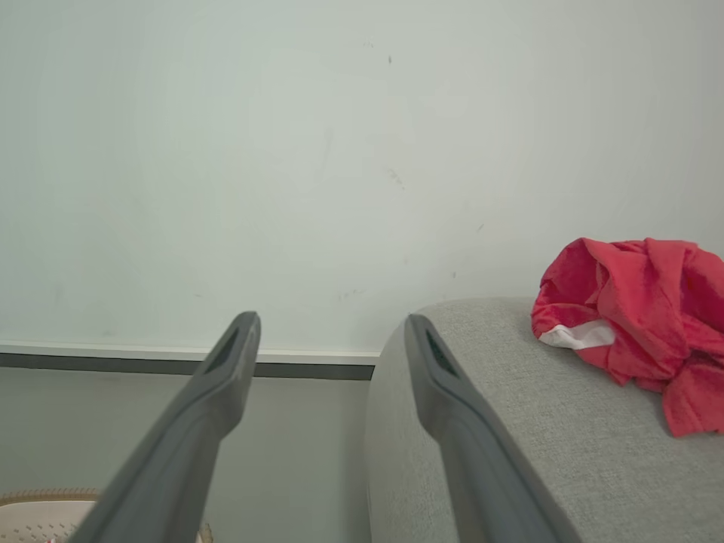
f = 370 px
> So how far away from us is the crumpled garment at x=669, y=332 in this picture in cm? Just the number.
25.0
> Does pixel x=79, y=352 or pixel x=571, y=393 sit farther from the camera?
pixel x=79, y=352
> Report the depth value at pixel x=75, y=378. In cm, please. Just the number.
72.5
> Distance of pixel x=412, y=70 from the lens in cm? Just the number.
55.4
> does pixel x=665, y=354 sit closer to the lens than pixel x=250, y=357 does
No
